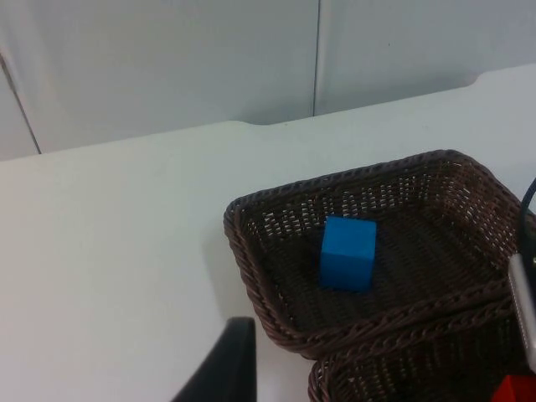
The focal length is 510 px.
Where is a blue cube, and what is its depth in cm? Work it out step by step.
Pixel: (348, 244)
Endpoints: (343, 289), (352, 219)
Apparent size = sqrt((352 - 343)**2 + (289 - 219)**2) = 71 px
True size ~ 7.0 cm
Depth = focal length * true size / apparent size = 510 * 7.0 / 71 = 50.3 cm
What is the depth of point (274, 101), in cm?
75.7
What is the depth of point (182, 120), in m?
0.728
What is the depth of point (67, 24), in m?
0.592
